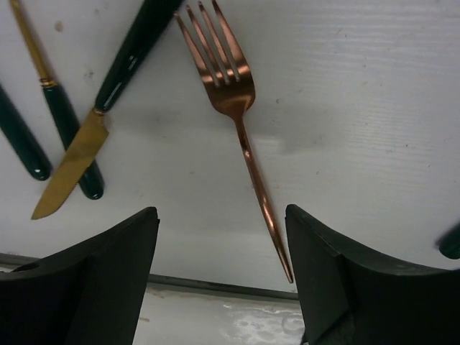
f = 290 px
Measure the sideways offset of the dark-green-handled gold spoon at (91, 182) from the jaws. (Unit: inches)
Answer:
left by 3.6 inches
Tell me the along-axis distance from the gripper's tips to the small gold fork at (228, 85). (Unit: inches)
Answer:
2.0 inches
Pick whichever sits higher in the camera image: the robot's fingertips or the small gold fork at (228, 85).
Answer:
the small gold fork at (228, 85)
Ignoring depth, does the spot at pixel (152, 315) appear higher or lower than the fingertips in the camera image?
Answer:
lower
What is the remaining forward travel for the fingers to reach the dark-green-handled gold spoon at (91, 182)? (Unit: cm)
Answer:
4.2 centimeters
